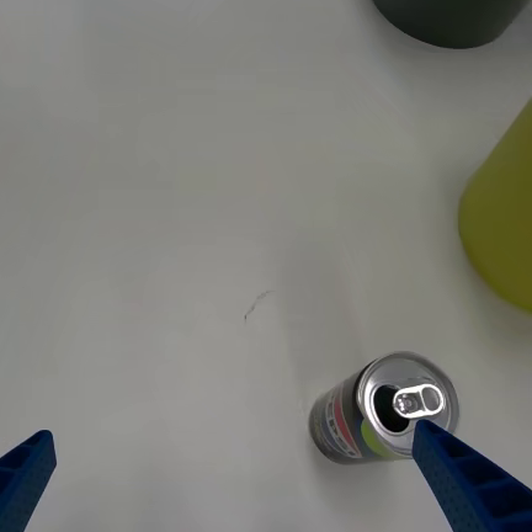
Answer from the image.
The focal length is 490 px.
### Would you mind estimating how wide the can seen at (381, 410) is?
4.6 centimeters

